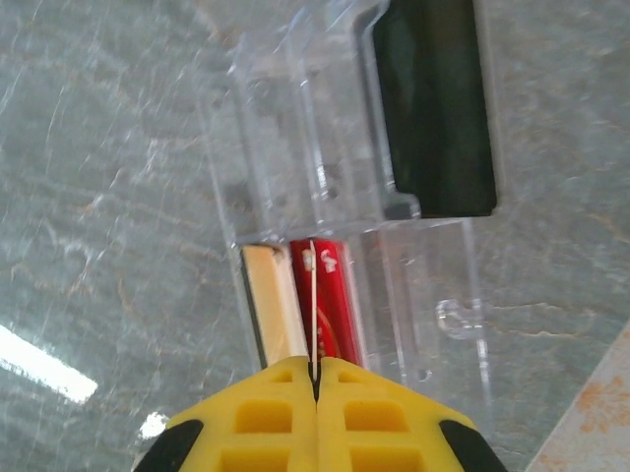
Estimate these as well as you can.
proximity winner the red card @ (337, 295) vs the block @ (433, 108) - the block
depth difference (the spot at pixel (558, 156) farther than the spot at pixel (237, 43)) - 53 mm
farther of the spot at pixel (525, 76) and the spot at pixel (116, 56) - the spot at pixel (525, 76)
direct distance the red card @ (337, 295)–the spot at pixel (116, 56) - 181 mm
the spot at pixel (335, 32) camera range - 238 mm
